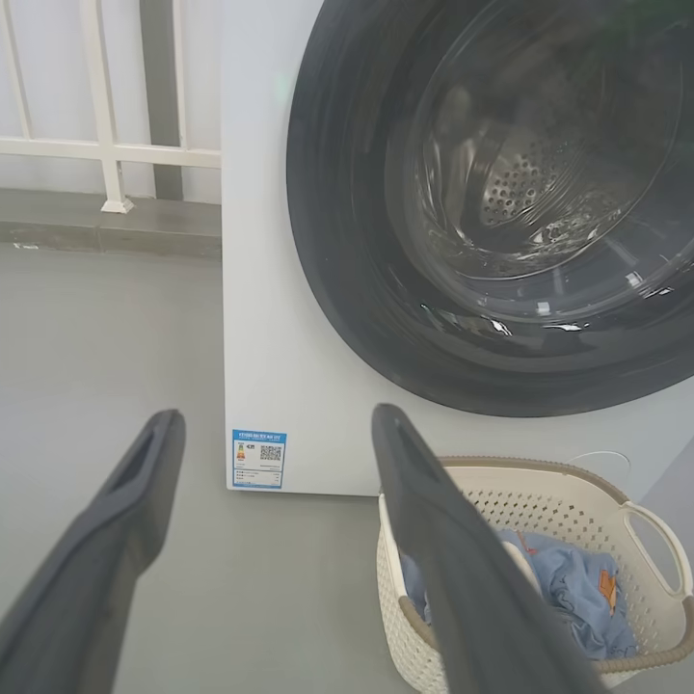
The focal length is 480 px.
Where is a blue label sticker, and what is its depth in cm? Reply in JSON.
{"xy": [259, 446], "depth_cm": 58.1}
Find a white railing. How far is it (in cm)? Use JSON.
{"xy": [80, 147], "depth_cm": 115.3}
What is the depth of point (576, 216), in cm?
46.5
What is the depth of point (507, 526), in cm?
58.1
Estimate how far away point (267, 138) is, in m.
0.387
